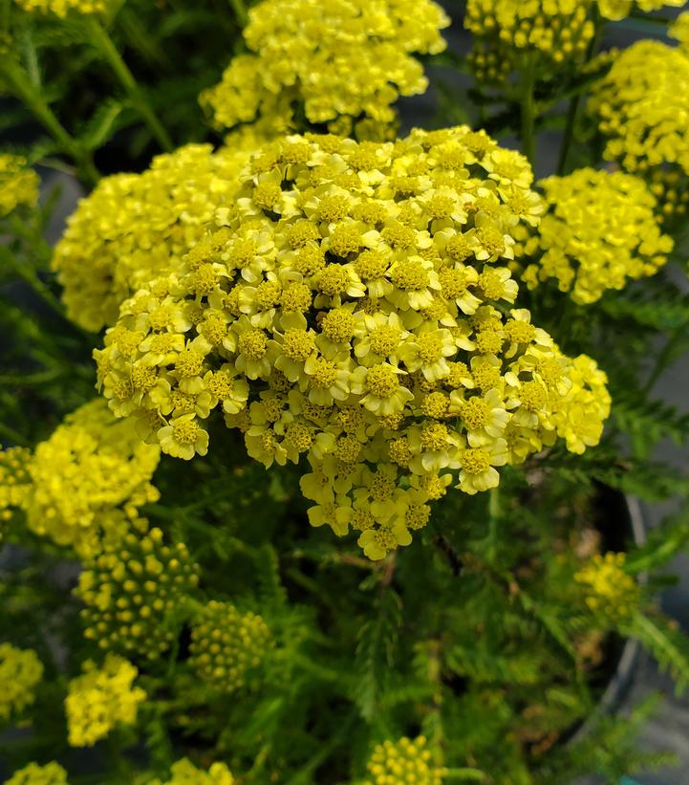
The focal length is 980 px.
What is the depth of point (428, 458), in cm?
18.5
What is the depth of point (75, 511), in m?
0.22
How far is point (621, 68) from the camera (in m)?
0.24
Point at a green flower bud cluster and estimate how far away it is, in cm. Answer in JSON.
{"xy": [135, 593], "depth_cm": 22.8}
